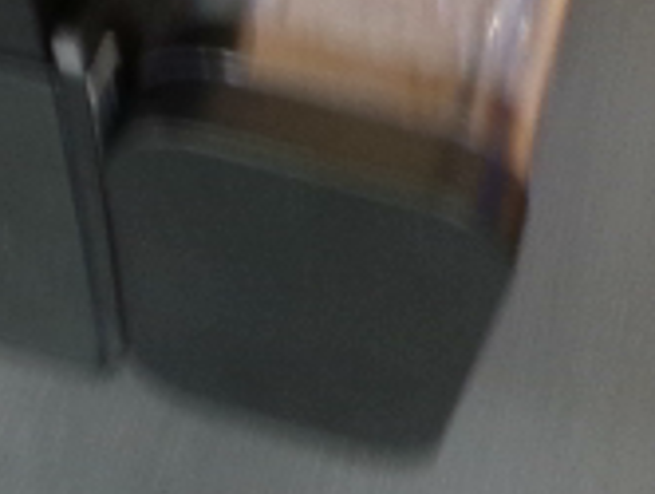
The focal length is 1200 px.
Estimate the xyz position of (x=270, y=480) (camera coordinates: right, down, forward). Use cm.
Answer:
(-1.9, 7.5, 39.2)

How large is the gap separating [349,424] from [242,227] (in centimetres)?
7.8

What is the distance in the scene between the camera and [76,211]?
23.3 cm

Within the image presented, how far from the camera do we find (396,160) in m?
0.205

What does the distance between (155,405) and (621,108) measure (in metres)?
0.218

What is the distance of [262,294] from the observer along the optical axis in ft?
0.794

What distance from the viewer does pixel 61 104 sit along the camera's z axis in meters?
0.204

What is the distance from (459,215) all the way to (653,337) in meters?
0.247

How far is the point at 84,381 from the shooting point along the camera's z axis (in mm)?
400

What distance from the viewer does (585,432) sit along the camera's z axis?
1.351 feet

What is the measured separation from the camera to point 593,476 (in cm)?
40.5

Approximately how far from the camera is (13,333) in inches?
11.46

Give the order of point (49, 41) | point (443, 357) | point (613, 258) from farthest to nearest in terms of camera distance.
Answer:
point (613, 258)
point (443, 357)
point (49, 41)

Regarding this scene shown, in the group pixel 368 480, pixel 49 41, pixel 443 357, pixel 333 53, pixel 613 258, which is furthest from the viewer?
pixel 613 258

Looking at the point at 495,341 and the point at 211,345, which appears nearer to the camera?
the point at 211,345

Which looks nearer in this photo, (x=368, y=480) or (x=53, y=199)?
(x=53, y=199)

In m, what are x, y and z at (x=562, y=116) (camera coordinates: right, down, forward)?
(0.091, -0.051, 0.476)

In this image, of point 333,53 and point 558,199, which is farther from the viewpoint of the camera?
point 558,199

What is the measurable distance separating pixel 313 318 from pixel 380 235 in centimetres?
3.7

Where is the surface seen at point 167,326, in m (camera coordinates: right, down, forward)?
(-0.035, 0.018, 0.266)

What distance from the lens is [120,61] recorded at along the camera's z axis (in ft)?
0.687

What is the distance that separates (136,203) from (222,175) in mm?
24

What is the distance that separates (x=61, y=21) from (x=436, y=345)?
9.9cm
